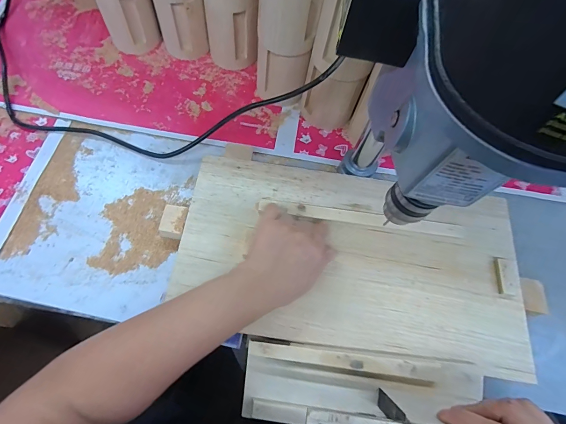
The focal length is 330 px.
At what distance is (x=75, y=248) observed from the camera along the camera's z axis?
0.383 m

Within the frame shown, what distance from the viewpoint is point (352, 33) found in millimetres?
193

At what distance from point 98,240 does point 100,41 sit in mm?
362

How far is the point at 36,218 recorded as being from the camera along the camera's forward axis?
15.35 inches

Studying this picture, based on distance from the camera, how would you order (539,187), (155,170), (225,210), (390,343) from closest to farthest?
(390,343) → (225,210) → (155,170) → (539,187)

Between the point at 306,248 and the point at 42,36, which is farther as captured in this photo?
the point at 42,36

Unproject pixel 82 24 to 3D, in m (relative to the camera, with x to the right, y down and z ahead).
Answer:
(-0.349, -0.326, 0.535)

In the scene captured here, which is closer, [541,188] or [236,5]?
[236,5]

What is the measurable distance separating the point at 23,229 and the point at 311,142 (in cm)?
40.3

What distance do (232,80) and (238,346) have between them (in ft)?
1.303

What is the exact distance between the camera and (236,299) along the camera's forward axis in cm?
29.8

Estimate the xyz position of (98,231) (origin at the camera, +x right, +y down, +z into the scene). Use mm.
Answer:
(-235, 25, 395)

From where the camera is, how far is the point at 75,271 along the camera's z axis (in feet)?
1.219

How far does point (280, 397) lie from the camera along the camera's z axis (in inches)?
13.11

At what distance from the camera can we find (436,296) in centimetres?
37.9

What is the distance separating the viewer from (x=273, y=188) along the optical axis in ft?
1.357

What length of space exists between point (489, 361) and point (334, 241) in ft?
0.632

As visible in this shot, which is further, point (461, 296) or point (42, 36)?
point (42, 36)

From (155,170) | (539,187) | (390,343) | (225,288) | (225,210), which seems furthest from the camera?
(539,187)

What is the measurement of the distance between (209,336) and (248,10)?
420 mm

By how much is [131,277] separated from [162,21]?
0.390 metres

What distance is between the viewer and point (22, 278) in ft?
1.172

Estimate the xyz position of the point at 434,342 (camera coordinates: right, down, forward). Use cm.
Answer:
(15.5, 13.7, 35.9)
